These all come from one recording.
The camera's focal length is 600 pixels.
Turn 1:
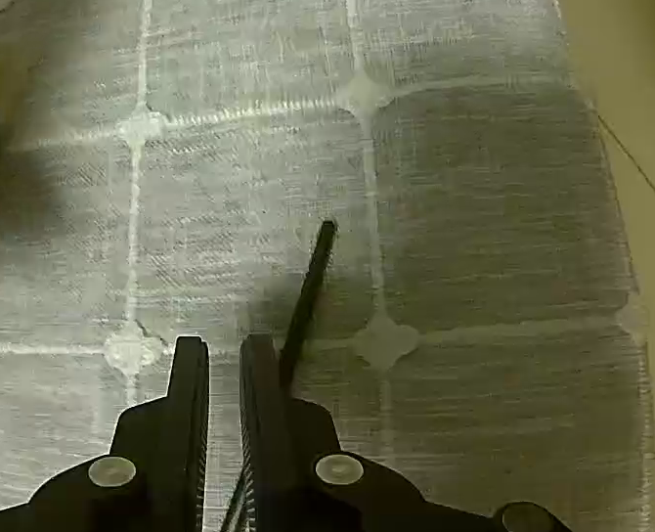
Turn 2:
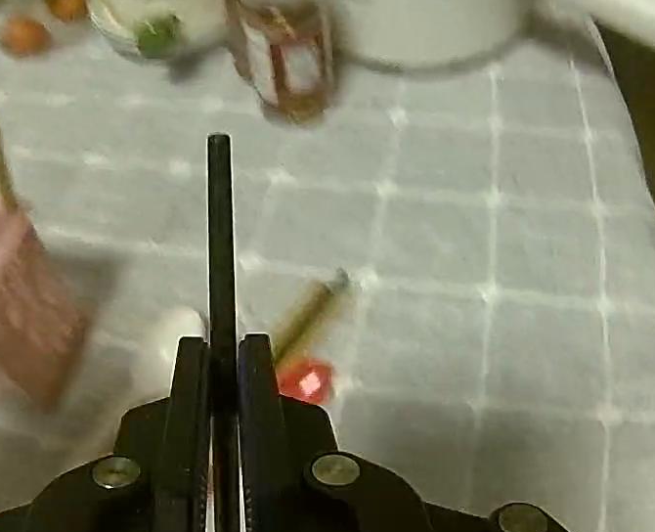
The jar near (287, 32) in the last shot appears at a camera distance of 368 mm.
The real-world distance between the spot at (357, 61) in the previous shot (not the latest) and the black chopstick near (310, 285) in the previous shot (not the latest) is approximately 68 mm.
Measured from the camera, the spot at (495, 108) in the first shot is 163 mm away.
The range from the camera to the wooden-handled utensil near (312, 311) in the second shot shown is 337 mm.
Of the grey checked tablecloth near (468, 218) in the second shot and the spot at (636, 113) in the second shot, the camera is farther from the spot at (636, 113) in the second shot.
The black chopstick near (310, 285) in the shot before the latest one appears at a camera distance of 162 mm.
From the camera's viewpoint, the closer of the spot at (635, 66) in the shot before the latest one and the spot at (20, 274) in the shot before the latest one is the spot at (20, 274) in the shot before the latest one.
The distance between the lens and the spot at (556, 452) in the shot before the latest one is 144 mm.
